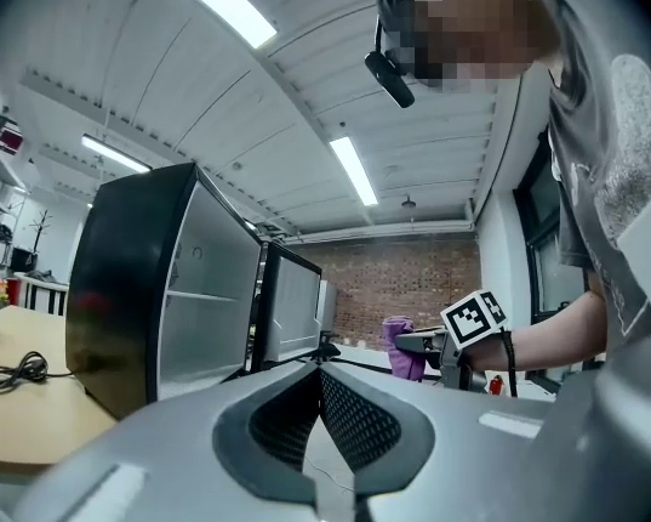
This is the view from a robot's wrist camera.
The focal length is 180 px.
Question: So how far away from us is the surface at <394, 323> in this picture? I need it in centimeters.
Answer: 35.0 cm.

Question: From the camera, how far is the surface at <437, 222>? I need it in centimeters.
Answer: 293.7 cm.

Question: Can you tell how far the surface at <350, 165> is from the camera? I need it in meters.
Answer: 1.849 m.

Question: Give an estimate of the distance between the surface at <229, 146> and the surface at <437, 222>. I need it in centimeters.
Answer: 340.4 cm.

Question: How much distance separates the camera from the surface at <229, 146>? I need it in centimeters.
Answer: 202.8 cm.

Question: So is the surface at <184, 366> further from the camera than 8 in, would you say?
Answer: Yes.

